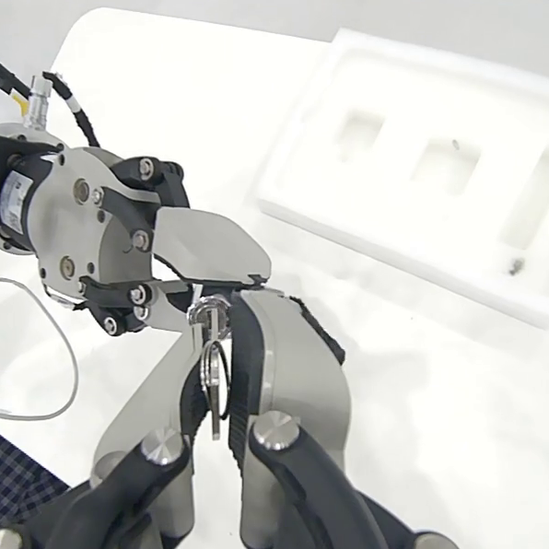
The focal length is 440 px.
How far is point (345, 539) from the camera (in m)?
0.068
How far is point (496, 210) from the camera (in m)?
0.393
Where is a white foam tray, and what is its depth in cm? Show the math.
Location: (483, 179)
Edge pixels: (409, 271), (495, 65)
Size in the image = sqrt((495 - 409)^2 + (271 - 65)^2) = 223 px
Real size: about 21.4 cm
Distance from the camera = focal length * real size / size in the image = 440 * 21.4 / 223 = 42.2 cm
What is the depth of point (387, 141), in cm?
43.5
